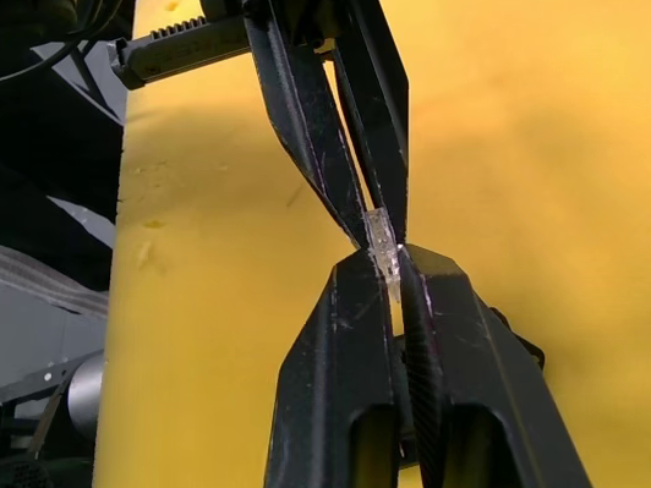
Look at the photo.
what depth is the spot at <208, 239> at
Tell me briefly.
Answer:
That's 27.3cm.
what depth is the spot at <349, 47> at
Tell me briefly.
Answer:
That's 11.7cm.
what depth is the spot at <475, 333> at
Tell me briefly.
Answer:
That's 6.7cm.
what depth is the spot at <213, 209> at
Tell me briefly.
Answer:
That's 28.3cm.
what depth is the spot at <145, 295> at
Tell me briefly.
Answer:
That's 26.9cm.
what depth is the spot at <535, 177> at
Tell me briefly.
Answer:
That's 22.6cm.
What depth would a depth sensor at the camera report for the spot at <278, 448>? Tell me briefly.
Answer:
Roughly 6.0cm from the viewpoint.
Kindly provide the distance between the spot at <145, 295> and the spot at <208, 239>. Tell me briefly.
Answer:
Around 4.6cm, point to point.
